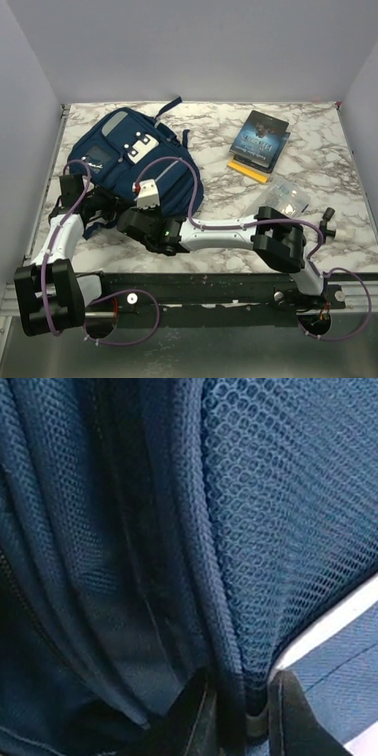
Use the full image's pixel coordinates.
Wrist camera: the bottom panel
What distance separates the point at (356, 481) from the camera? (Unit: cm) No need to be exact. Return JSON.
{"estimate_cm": 13}
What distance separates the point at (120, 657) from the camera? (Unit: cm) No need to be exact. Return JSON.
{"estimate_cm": 15}
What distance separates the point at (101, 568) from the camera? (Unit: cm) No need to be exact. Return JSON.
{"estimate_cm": 13}
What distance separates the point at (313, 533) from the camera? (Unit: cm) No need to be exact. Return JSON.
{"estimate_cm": 13}
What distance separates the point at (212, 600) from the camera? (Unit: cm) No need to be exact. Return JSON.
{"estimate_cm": 12}
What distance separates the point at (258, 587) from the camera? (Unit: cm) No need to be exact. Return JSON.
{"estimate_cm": 12}
